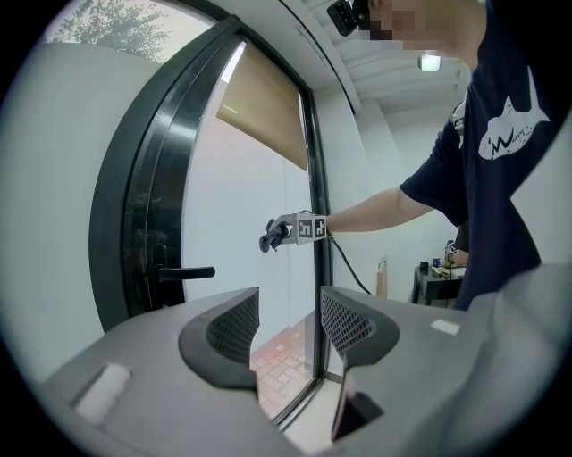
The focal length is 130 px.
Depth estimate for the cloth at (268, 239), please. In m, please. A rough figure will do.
I'd say 0.46 meters.
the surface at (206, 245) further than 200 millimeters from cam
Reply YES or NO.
YES.
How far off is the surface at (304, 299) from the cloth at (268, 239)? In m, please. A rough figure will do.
I get 0.44 meters.
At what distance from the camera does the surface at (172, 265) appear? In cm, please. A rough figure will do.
It's about 24 centimeters away.
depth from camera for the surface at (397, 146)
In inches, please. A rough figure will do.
The depth is 42 inches.
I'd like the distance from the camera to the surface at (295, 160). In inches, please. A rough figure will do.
Looks like 28 inches.
